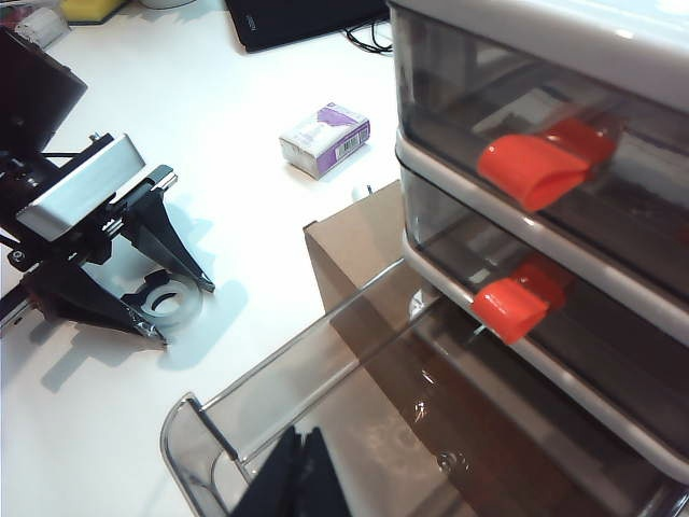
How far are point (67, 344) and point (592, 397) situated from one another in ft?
1.19

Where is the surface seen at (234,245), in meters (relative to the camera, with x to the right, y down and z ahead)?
(-0.099, -0.010, 0.417)

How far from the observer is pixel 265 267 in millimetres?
395

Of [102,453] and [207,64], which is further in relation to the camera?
[207,64]

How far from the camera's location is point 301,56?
63.3 centimetres

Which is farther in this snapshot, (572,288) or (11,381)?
(11,381)

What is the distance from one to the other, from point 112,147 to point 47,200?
0.150 feet

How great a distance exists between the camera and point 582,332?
0.453ft

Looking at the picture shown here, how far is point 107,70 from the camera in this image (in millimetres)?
674

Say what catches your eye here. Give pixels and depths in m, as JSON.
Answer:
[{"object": "tape", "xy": [171, 301], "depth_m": 0.374}]

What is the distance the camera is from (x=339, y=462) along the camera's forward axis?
285 millimetres

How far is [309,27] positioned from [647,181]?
639mm

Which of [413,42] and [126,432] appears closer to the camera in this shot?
[413,42]

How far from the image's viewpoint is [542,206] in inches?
4.18

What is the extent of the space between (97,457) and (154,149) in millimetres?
334

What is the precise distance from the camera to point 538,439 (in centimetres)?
18.4

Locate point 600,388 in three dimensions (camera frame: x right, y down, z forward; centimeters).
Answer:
(7.3, 3.8, 14.4)

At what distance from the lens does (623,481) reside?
16.9cm
